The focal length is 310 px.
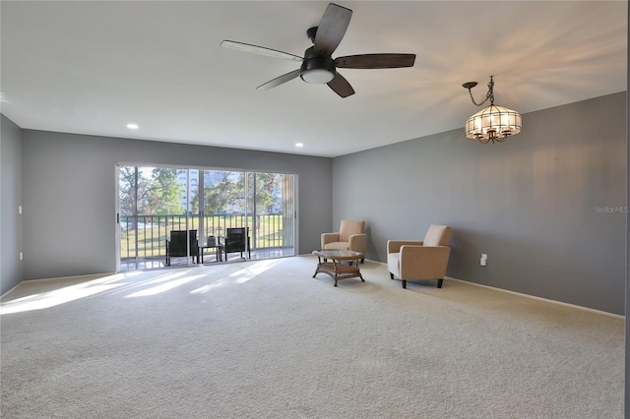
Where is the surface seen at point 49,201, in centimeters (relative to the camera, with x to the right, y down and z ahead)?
(-425, -13, 499)

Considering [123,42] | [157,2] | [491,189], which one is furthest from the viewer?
[491,189]

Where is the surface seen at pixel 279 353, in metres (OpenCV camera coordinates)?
(-0.29, 1.15, 2.48)

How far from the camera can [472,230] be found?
4.75 meters

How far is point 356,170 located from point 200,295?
14.1 ft

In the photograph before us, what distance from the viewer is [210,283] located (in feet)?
15.4

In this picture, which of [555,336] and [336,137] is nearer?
[555,336]

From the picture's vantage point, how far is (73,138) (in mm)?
5148

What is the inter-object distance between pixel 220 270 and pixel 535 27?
17.3 ft

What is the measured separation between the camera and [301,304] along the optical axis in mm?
3736

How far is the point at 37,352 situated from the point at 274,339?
6.18 ft

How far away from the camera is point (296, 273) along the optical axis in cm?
538

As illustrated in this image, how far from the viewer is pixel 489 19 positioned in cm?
202

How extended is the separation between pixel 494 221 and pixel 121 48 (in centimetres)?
476

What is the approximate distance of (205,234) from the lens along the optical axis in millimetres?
6379

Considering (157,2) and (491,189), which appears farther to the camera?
(491,189)

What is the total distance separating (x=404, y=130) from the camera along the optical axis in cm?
502

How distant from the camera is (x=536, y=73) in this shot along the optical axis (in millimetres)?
2836

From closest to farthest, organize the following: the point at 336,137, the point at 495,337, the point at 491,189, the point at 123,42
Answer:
the point at 123,42
the point at 495,337
the point at 491,189
the point at 336,137

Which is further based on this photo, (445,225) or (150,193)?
(150,193)

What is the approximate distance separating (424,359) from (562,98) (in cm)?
330

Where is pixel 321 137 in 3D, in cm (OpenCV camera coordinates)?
(11, -126, 544)

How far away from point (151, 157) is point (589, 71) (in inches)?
244
